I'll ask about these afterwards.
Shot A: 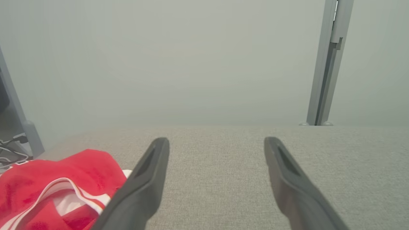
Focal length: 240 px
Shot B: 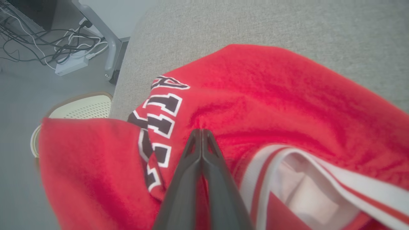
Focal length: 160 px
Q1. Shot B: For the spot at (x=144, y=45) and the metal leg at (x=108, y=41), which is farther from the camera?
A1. the metal leg at (x=108, y=41)

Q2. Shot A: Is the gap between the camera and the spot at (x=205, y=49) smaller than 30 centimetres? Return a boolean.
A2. false

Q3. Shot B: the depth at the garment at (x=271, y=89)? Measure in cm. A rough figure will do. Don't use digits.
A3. eleven centimetres

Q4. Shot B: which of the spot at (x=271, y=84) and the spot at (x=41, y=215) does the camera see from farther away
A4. the spot at (x=41, y=215)

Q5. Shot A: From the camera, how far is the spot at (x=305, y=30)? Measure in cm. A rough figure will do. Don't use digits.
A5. sixty-three centimetres

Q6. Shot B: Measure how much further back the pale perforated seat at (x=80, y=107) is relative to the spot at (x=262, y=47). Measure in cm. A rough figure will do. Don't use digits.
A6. forty-two centimetres

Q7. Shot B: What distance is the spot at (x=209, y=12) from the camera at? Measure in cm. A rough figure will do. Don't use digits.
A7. nineteen centimetres

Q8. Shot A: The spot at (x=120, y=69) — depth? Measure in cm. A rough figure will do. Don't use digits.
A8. seventy-three centimetres

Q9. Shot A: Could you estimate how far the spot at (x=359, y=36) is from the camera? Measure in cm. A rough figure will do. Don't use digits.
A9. sixty-two centimetres

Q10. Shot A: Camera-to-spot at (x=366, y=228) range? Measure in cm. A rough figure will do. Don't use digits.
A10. twenty-two centimetres

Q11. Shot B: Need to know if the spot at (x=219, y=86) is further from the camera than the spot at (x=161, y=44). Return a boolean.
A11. false

